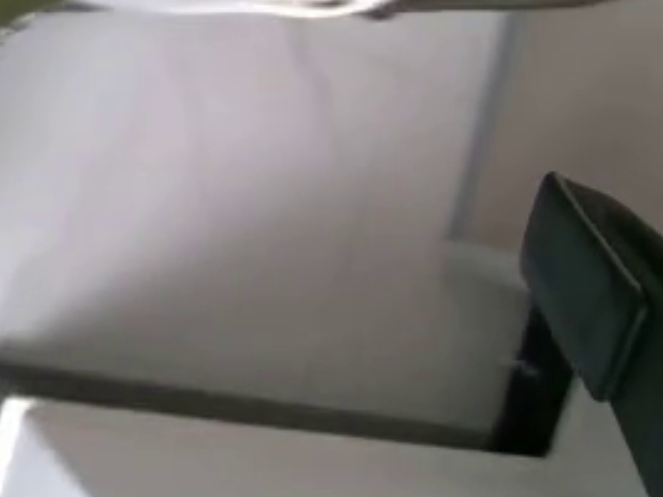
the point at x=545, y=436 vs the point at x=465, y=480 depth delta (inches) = 10.4
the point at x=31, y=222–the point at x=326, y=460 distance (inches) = 14.7
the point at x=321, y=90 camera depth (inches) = 35.4
